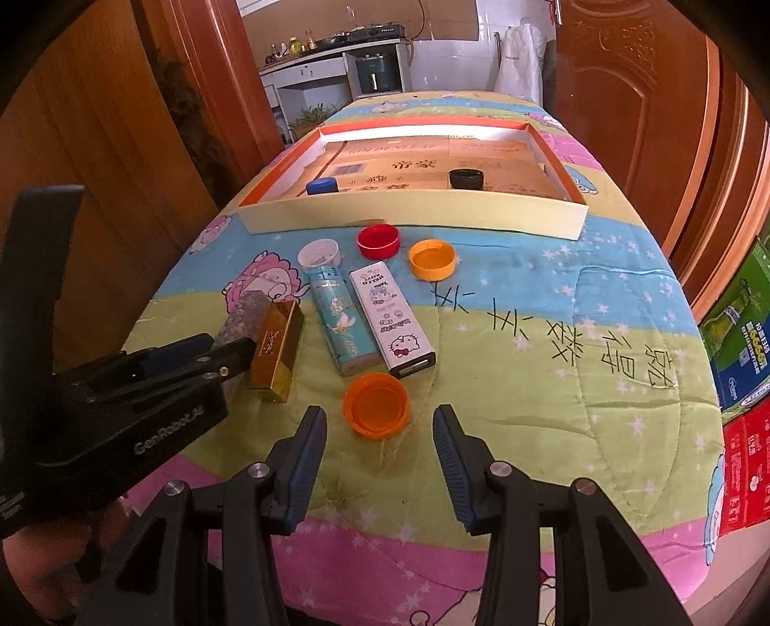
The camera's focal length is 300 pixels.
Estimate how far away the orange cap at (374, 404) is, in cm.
14.1
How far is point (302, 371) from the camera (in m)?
0.163
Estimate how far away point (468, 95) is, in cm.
52.3
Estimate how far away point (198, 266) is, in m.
0.250
